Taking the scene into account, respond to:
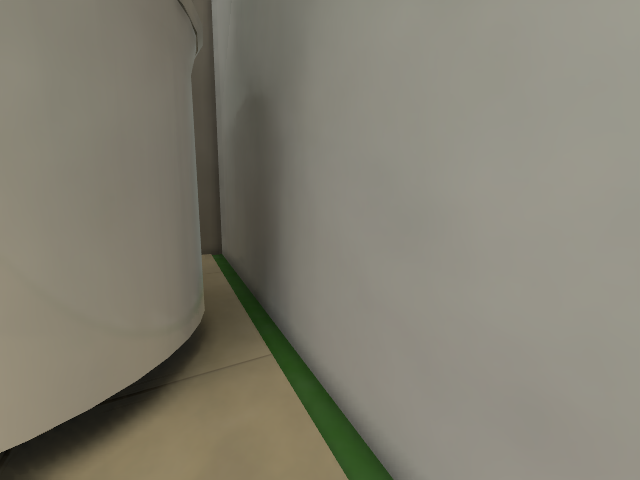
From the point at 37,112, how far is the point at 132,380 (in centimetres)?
26.5

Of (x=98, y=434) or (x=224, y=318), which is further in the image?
(x=224, y=318)

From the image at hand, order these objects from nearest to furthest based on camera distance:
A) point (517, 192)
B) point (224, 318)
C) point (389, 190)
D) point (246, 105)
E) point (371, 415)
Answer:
1. point (517, 192)
2. point (389, 190)
3. point (371, 415)
4. point (224, 318)
5. point (246, 105)

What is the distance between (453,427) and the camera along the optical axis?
0.19 m

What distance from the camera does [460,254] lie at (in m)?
0.18

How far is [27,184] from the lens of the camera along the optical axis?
0.21m

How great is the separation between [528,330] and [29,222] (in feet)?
1.15

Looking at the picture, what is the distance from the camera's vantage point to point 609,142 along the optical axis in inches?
4.52

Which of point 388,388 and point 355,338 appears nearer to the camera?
point 388,388

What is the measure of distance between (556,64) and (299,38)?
0.32 meters

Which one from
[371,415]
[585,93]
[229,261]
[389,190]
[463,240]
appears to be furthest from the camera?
[229,261]

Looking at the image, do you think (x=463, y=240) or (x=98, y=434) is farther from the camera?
(x=98, y=434)

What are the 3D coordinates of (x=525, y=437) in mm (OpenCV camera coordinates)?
(115, 111, 151)

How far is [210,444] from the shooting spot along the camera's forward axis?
0.28 meters

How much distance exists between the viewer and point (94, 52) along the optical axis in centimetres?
23.1

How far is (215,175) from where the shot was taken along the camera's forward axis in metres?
0.96

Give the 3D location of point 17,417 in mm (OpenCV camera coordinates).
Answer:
(-246, 144, 219)

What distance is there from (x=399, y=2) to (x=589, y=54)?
0.15m

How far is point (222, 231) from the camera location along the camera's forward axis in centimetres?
98.5

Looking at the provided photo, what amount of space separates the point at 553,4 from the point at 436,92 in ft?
0.21

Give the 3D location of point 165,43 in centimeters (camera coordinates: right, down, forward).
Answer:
(-17.5, -22.2, 30.5)

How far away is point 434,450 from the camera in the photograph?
20.8 cm

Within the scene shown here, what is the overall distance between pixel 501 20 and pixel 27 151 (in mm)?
329
